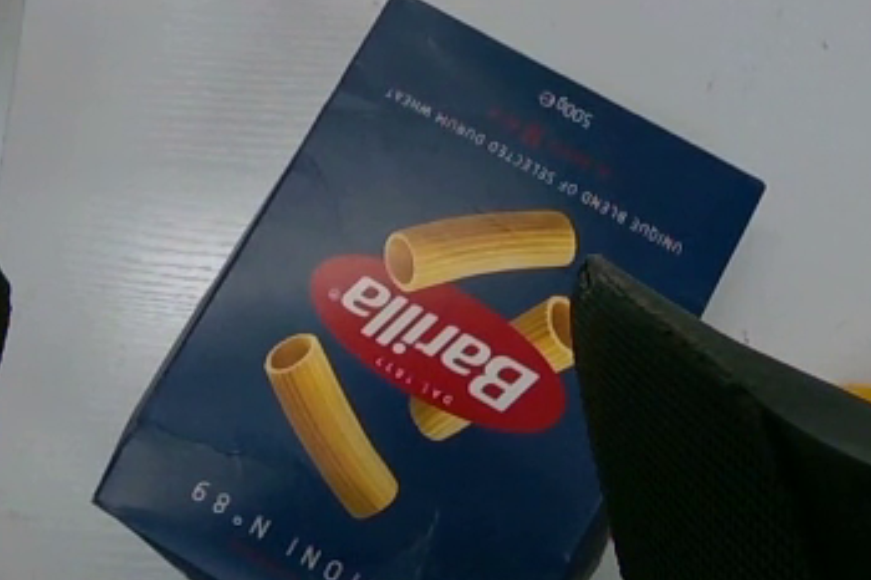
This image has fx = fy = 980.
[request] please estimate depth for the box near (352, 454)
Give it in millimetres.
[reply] 301 millimetres
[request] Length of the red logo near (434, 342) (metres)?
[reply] 0.087 metres
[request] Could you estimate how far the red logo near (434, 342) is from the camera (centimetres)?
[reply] 30.4 centimetres
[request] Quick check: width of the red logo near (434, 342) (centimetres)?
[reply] 3.5 centimetres
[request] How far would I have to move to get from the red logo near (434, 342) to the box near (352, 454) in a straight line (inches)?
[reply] 1.7 inches
